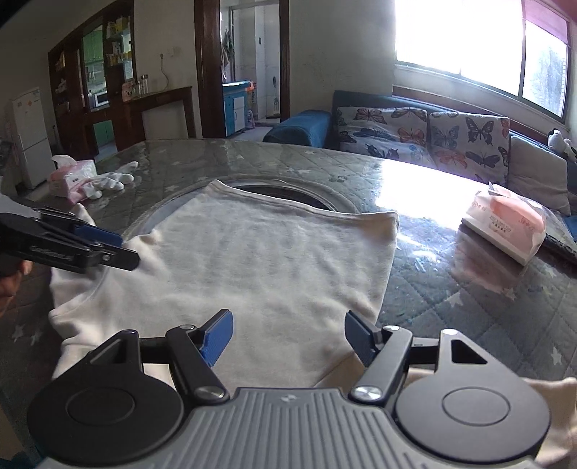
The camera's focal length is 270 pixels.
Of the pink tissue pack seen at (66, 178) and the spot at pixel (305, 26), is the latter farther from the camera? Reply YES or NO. YES
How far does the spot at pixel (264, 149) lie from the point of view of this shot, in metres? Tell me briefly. The spot at pixel (264, 149) appears at a camera distance of 0.567 metres.
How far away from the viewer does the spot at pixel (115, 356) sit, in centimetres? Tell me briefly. The camera sees the spot at pixel (115, 356) at a depth of 7.0 centimetres.
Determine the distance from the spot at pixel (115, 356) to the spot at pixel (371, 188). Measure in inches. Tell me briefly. Straight-line distance, the spot at pixel (115, 356) to the spot at pixel (371, 188): 16.1 inches.
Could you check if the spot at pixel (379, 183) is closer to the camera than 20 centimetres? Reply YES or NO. NO
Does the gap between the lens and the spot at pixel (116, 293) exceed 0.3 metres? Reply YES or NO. NO
